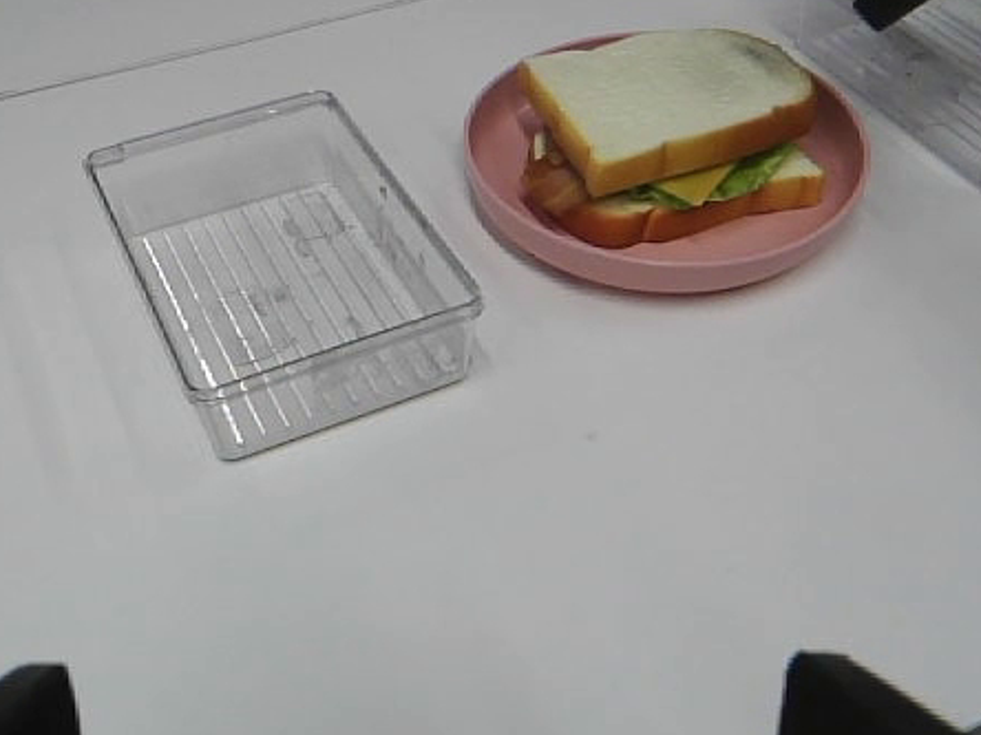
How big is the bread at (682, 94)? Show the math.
Real size: about 13.5 cm
Endpoints: (551, 131), (793, 63)
Size in pixels = sqrt((793 - 551)^2 + (131 - 63)^2) = 251 px
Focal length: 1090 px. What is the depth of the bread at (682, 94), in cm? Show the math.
Distance from the camera = focal length * real size / size in pixels = 1090 * 13.5 / 251 = 58.6 cm
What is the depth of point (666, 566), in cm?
43.3
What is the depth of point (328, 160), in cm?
59.5
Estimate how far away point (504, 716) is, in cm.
39.2
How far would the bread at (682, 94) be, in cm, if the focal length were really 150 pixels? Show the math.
Distance from the camera = focal length * real size / size in pixels = 150 * 13.5 / 251 = 8.1 cm
